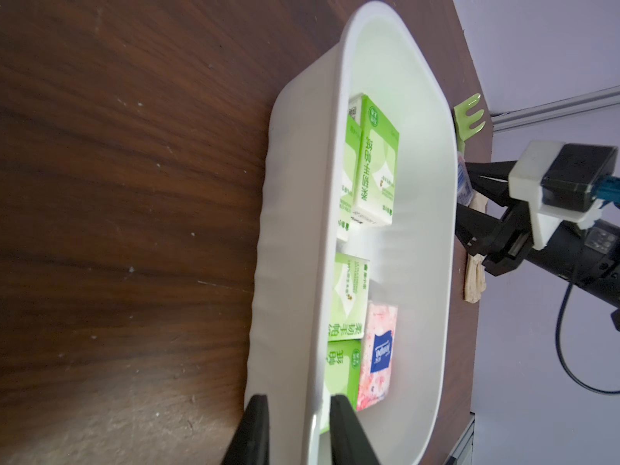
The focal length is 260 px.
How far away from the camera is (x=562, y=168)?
0.179m

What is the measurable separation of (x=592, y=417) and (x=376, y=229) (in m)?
0.698

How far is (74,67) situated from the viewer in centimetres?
9.6

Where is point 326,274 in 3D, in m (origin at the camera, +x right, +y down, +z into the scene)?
(0.006, 0.016, 0.103)

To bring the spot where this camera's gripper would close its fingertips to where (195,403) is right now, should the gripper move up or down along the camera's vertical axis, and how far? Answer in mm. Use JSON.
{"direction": "down", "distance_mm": 25}

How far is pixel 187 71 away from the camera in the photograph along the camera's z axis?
0.413 feet

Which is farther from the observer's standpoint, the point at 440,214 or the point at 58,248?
the point at 440,214

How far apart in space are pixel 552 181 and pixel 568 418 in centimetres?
67.5

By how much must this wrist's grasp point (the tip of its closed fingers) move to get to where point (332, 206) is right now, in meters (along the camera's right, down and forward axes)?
(0.011, -0.065, 0.014)

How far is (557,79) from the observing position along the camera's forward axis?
0.576 meters

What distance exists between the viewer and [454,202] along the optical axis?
221 millimetres

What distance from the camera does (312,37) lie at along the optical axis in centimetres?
18.9

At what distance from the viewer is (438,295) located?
0.722 ft

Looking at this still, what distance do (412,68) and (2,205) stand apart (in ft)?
0.676

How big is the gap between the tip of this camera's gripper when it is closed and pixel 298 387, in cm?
1.5

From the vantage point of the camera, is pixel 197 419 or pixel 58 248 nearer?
pixel 58 248

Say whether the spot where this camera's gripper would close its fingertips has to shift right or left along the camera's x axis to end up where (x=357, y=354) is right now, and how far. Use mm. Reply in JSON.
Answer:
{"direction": "right", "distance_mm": 35}

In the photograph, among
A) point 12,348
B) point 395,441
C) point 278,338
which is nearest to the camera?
point 12,348

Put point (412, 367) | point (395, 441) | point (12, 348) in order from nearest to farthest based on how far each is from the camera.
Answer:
point (12, 348), point (395, 441), point (412, 367)

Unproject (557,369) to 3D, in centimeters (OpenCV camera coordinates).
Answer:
(54.9, 28.3, 57.0)

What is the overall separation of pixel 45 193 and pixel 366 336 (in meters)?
0.184

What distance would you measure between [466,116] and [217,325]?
1.649ft

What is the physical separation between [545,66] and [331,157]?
0.693 metres

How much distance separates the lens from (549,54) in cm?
51.8

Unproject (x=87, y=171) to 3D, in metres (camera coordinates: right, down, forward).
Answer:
(-0.084, -0.021, 0.098)

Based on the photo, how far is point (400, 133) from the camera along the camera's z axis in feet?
0.728

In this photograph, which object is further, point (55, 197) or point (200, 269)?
point (200, 269)
